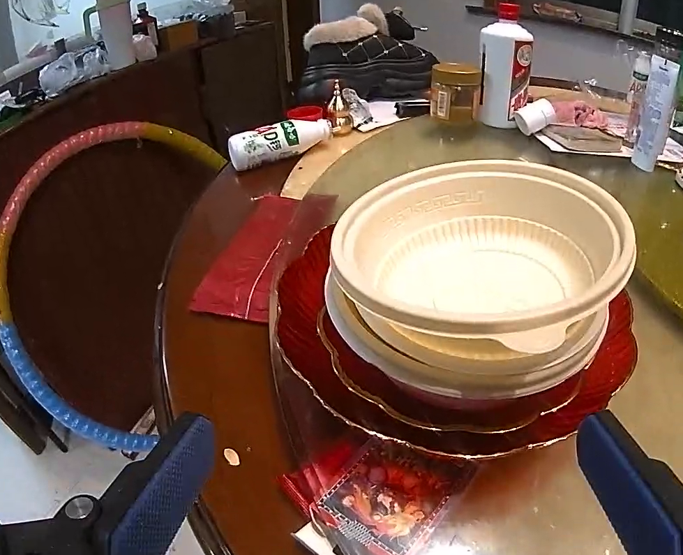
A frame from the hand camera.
Q: Give the pixel coordinates of the jar.
A: (455, 91)
Q: What is the distance between the camera and the red packet at (388, 501) in mm? Reply in plain English.
A: Around 189 millimeters.
Q: If you stretched a string from the point at (172, 506) straight to the point at (301, 196), how long would it be in mm? Reply in plain English.
A: Just about 436 millimeters.
